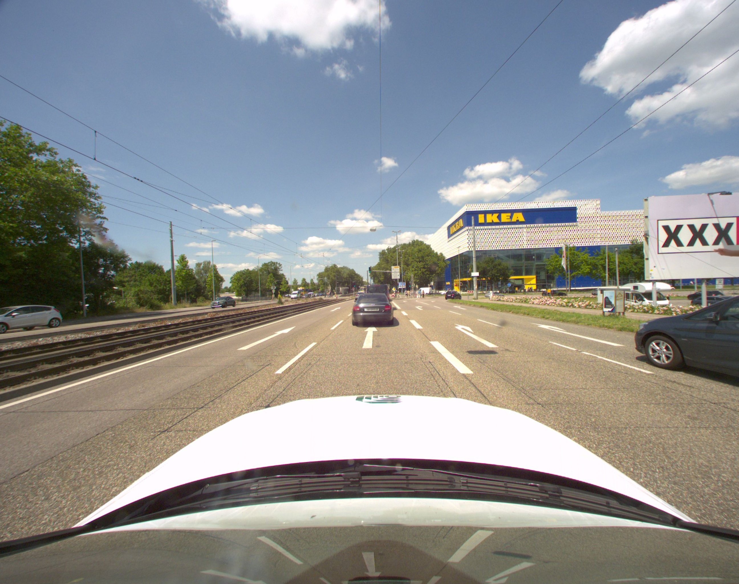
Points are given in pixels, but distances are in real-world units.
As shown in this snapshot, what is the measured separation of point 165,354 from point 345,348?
459cm

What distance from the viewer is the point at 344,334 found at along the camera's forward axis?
31.9 ft

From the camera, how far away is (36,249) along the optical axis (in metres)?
20.0

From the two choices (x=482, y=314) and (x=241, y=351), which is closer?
(x=241, y=351)

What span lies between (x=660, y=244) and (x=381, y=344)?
16.1 meters

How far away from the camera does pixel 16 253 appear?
59.6 feet

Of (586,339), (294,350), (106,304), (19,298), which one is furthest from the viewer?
(106,304)

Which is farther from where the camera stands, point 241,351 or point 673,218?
point 673,218

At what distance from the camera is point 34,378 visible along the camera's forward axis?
5546mm

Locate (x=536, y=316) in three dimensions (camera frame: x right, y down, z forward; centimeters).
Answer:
(858, 134, 1469)

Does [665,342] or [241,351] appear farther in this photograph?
[241,351]

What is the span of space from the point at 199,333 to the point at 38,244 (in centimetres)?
2343

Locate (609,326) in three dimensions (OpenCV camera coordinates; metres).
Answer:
(8.58, 1.29, 10.10)

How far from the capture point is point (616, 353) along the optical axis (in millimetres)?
6416

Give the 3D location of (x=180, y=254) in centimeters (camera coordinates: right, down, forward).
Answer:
(-3053, -550, 4345)

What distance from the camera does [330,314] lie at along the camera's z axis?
59.7 feet

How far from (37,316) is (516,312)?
28.2 metres

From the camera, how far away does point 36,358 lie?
7310 millimetres

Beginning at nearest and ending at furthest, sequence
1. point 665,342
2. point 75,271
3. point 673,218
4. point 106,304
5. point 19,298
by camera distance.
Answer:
point 665,342, point 673,218, point 19,298, point 75,271, point 106,304

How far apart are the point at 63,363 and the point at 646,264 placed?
77.5 feet

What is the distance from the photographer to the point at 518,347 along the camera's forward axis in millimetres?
7128

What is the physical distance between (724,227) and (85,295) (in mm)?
46467

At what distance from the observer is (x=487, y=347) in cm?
727
